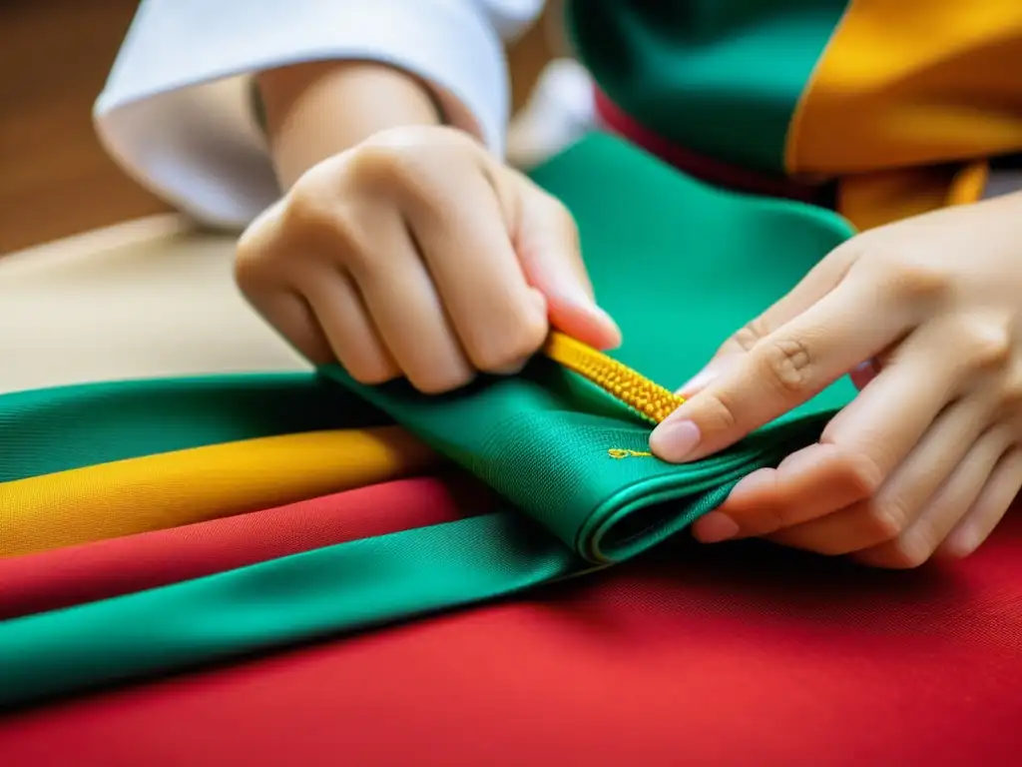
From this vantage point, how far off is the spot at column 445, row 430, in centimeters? 40.0 cm.
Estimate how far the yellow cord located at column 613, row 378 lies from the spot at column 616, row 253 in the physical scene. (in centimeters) 12.8 cm.
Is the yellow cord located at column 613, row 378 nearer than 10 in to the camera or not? No.
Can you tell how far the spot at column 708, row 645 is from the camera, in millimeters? 359 mm.
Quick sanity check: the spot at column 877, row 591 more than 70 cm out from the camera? No.
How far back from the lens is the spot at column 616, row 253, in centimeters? 51.5 cm.
